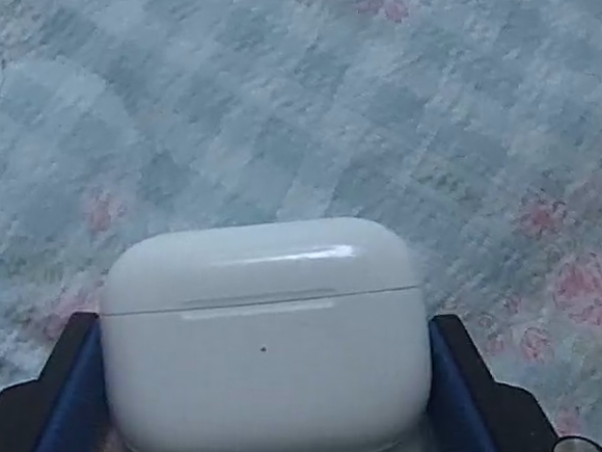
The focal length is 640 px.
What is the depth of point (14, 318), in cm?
11.8
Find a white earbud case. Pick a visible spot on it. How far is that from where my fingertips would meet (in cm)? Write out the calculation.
Where the fingertips would meet: at (266, 344), depth ~ 12.9 cm
White earbud case: at (250, 345), depth ~ 9.9 cm
Ahead = object depth - fingertip depth = 9.9 - 12.9 = -3.0 cm
Right of the fingertips ~ -0.3 cm
Down from the fingertips ~ -0.8 cm
Straight-line distance = sqrt(ahead**2 + right**2 + down**2) = sqrt((-3.0)**2 + (-0.3)**2 + (-0.8)**2) = 3.1 cm
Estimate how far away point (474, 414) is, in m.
0.083
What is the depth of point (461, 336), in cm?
10.4
